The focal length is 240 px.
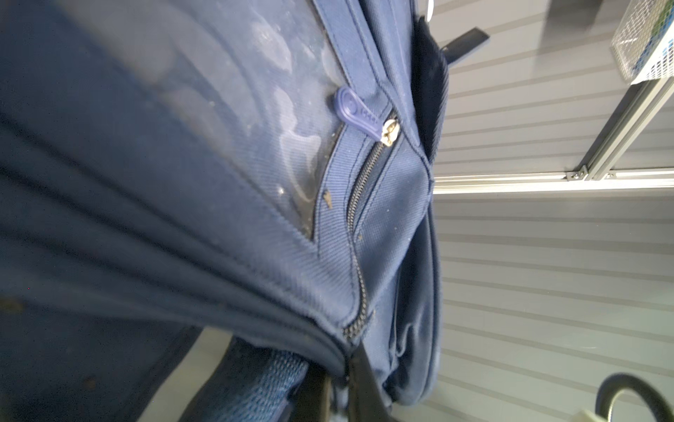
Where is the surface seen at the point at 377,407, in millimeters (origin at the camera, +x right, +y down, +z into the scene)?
(10, 47, 60)

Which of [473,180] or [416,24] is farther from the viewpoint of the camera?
[473,180]

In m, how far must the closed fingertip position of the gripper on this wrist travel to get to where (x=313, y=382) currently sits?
0.027

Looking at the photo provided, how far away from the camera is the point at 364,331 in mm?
91

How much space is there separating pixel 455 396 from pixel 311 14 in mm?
726

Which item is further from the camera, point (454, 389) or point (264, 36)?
point (454, 389)

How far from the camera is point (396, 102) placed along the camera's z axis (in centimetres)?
13.3

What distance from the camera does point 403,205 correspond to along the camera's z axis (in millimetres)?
133

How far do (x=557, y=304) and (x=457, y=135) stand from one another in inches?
17.29

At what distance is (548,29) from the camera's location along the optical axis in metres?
0.384

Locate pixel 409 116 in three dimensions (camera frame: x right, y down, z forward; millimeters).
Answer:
(44, -54, 145)

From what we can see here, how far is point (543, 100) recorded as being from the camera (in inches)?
18.99

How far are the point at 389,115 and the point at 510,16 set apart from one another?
0.432 m

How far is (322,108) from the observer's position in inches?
3.65

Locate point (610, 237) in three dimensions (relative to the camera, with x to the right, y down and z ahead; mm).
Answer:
(647, 58, 559)

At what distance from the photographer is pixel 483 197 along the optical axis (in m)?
0.722

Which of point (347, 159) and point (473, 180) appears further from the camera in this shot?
point (473, 180)

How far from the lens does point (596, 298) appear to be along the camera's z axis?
52.5 cm

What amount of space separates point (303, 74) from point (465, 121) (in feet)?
1.972

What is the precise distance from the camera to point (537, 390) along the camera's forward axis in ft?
1.654

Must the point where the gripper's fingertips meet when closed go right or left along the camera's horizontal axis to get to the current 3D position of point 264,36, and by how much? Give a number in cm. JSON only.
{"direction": "left", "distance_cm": 2.1}

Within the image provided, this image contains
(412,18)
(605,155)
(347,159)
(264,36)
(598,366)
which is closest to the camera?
(264,36)

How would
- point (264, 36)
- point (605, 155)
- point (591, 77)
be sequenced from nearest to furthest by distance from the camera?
1. point (264, 36)
2. point (591, 77)
3. point (605, 155)

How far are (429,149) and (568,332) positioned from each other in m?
0.636

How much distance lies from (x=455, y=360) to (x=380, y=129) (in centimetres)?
65.9

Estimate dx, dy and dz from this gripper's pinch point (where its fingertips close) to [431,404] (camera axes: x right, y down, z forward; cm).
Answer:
(22.8, 38.3, 47.4)

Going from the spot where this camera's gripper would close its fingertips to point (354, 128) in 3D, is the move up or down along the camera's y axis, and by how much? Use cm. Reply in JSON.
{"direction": "up", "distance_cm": 8.6}
